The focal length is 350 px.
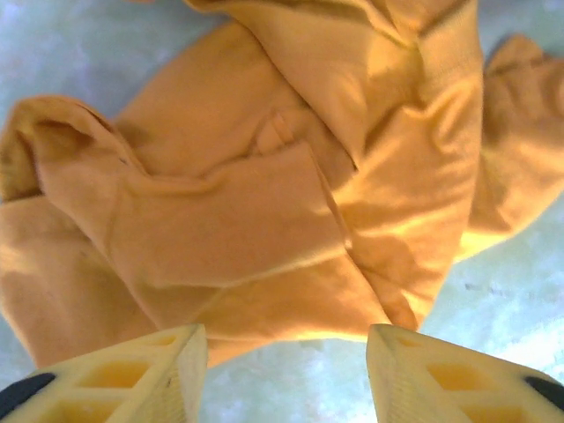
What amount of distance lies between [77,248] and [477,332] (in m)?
0.21

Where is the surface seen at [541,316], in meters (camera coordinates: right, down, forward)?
(0.132, 0.054, 0.175)

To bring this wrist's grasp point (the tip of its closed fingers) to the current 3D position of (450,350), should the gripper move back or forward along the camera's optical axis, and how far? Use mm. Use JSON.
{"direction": "back", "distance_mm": 22}

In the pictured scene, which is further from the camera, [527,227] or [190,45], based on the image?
[190,45]

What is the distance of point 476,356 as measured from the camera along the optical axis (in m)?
0.07

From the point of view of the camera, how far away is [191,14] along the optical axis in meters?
0.21

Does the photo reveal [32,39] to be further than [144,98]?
Yes

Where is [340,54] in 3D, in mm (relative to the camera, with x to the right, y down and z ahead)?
(27, -72, 158)

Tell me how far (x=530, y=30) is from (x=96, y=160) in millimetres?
235

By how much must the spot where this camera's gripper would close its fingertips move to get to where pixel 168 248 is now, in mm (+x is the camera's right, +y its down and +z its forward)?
(-50, -14, 55)

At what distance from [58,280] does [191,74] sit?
0.13 meters

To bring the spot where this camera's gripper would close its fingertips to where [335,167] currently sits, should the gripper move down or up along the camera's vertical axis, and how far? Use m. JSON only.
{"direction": "up", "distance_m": 0.049}

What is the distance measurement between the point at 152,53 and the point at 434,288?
21.3cm

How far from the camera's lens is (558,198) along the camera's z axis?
17.8 centimetres

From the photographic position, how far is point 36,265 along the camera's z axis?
183 mm

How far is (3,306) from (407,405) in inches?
8.34

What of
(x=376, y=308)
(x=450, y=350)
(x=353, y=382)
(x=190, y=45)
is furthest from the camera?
(x=190, y=45)

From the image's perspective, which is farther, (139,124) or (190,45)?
(190,45)

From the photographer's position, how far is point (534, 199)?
15.6cm

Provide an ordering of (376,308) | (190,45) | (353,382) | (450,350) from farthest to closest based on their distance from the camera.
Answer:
1. (190,45)
2. (353,382)
3. (376,308)
4. (450,350)

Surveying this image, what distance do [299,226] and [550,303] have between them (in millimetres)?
139

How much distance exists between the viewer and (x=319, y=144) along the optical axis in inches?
6.31

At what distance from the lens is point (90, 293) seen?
175mm

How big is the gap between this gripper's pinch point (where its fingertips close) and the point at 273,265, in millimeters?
49

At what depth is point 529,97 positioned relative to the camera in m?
0.17

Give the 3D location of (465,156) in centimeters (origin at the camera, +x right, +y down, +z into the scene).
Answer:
(8.4, -2.5, 15.8)

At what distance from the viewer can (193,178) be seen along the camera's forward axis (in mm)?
160
